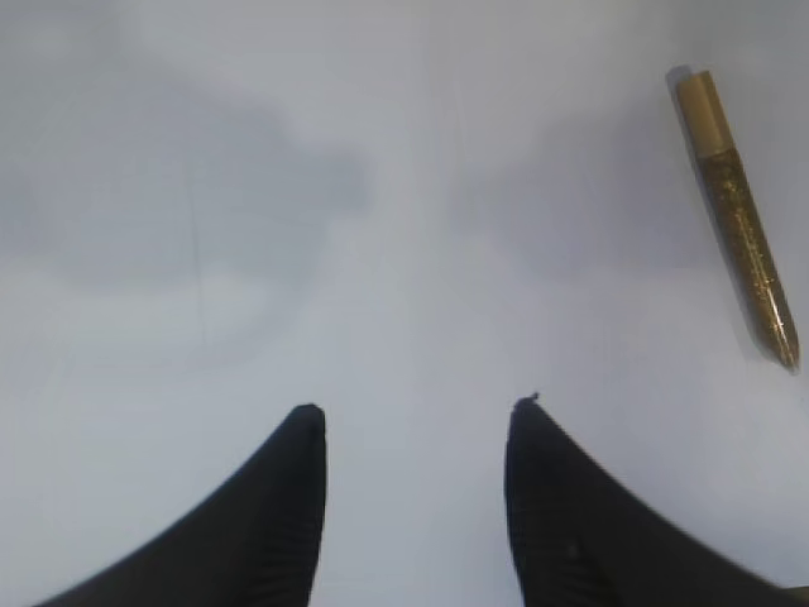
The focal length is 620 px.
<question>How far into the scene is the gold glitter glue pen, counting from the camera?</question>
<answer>24.6 centimeters</answer>
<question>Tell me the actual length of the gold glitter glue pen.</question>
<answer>12.1 centimeters</answer>
